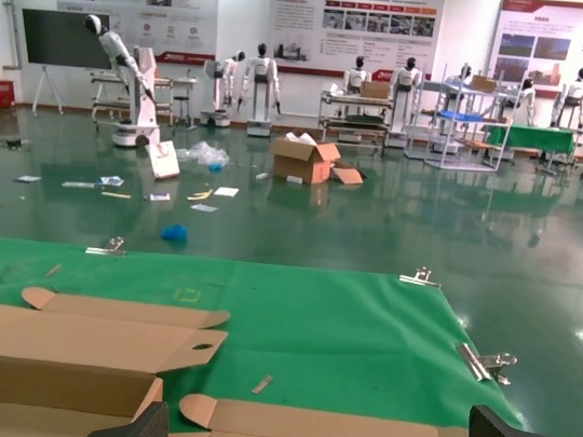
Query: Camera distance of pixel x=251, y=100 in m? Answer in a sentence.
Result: It's roughly 6.60m from the lens.
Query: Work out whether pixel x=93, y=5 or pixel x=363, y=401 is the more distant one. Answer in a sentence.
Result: It would be pixel x=93, y=5.
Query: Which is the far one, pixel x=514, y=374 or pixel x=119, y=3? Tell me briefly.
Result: Probably pixel x=119, y=3.
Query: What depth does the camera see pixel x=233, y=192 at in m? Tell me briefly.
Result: 3.83m or so.
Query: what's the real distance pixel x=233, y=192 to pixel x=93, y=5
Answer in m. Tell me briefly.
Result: approx 4.36m
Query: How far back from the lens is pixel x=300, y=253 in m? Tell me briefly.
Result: About 2.77m.
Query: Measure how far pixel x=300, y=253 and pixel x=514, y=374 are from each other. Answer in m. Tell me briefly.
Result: About 1.43m.
